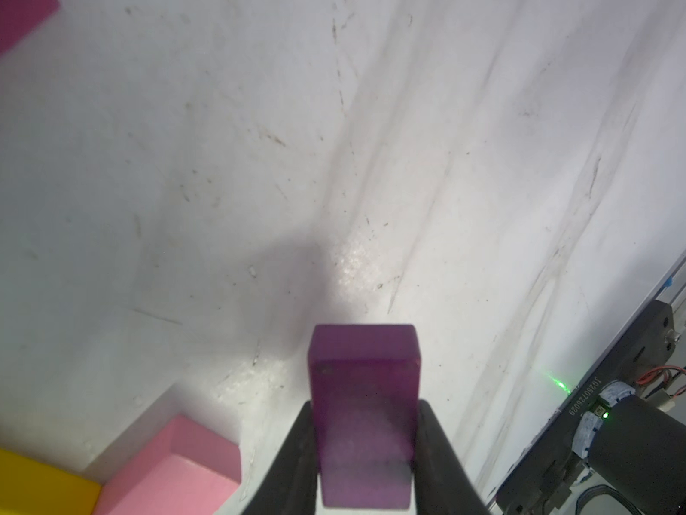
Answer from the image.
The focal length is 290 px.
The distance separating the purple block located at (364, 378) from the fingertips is 1 inch.
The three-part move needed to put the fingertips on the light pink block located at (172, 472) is 2 inches to the left, 0 inches down and 0 inches back.
